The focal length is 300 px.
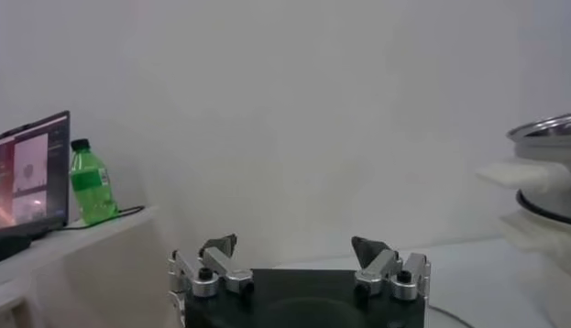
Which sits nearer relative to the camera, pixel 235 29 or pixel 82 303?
pixel 235 29

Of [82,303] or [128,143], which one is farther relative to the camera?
[82,303]

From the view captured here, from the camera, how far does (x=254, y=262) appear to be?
726 millimetres

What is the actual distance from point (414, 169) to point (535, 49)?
0.917 feet

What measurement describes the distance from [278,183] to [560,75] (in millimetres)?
544

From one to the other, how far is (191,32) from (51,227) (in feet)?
1.689

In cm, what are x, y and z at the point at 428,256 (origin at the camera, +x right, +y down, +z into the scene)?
(26.6, 17.3, 55.6)

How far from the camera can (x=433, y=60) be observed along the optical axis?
55.8cm

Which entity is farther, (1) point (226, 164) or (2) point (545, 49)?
(1) point (226, 164)

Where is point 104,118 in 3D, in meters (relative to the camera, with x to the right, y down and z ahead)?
(-0.493, -0.123, 0.815)

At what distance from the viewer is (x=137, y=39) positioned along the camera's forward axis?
749mm

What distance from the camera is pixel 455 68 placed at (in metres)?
0.549

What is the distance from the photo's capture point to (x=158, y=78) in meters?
0.744

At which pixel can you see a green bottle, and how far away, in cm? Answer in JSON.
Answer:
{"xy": [90, 182], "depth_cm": 57.5}

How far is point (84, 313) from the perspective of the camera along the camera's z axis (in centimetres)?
95.7

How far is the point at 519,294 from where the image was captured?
1.295 feet

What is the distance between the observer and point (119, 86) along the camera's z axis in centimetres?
78.4

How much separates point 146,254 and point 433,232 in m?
0.732

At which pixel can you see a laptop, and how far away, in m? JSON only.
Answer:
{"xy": [27, 170], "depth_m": 0.698}
